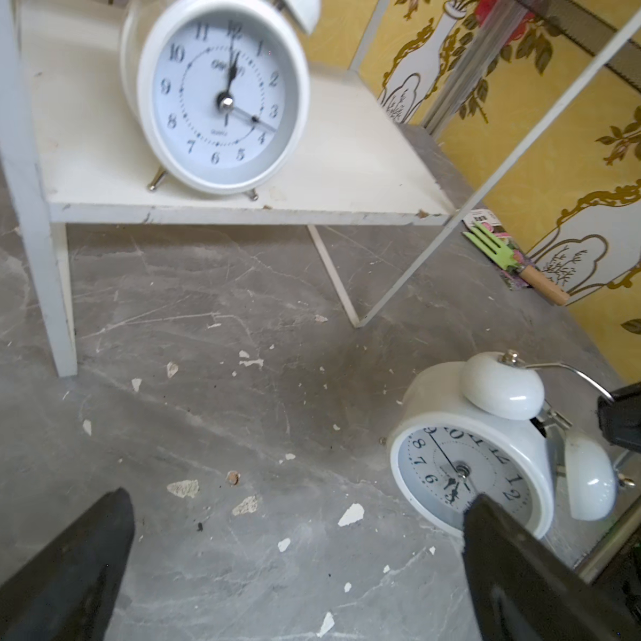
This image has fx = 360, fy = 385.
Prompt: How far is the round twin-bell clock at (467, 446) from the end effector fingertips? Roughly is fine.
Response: 13 cm

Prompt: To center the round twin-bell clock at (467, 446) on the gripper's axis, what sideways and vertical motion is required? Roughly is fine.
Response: 9 cm right, then 5 cm down

